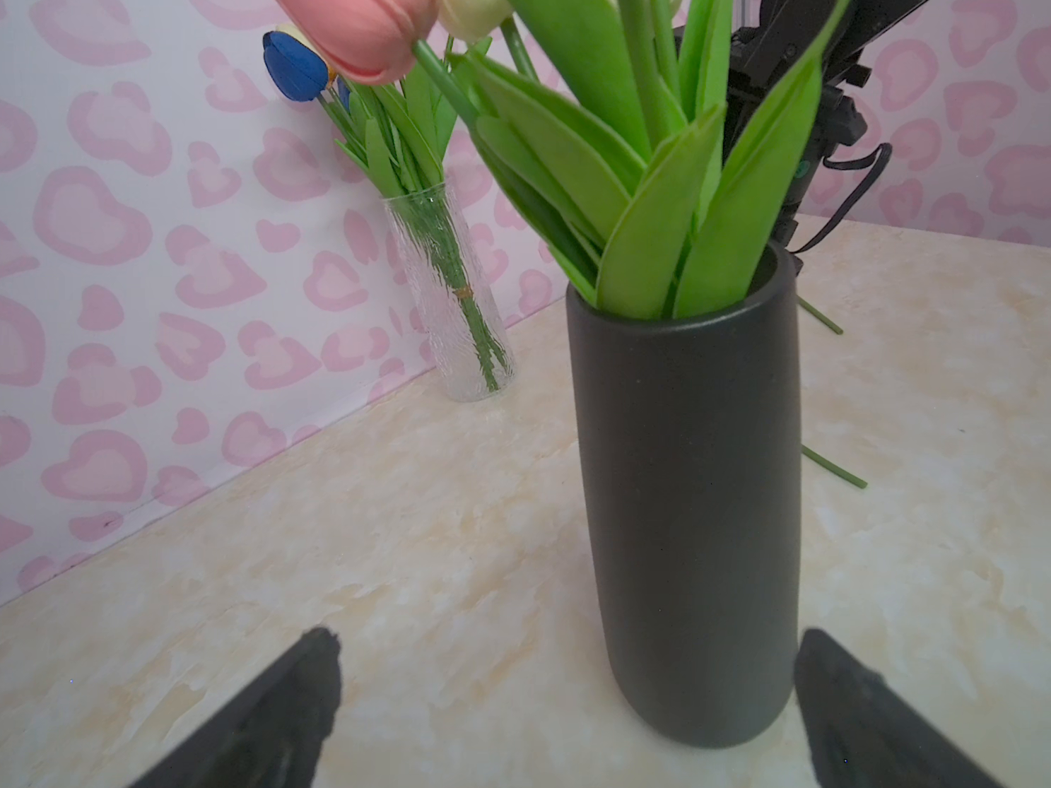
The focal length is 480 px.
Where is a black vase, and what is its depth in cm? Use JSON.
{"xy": [685, 389], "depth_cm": 12.9}
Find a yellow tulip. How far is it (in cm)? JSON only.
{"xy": [473, 6], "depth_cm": 13.3}
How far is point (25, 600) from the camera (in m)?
0.413
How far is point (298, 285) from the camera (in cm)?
49.6
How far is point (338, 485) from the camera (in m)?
0.445
